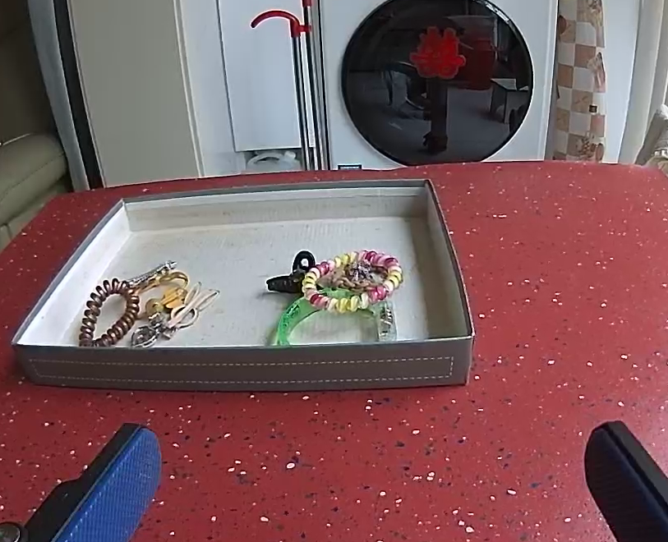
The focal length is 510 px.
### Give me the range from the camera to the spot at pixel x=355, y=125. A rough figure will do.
129 centimetres.

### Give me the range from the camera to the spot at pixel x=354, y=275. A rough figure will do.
35 centimetres.

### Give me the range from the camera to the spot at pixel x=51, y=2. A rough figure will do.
88 centimetres.

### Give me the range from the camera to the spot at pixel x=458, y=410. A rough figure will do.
26 centimetres.

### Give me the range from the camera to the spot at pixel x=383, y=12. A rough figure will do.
112 centimetres.

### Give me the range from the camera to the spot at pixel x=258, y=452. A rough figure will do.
25 centimetres.

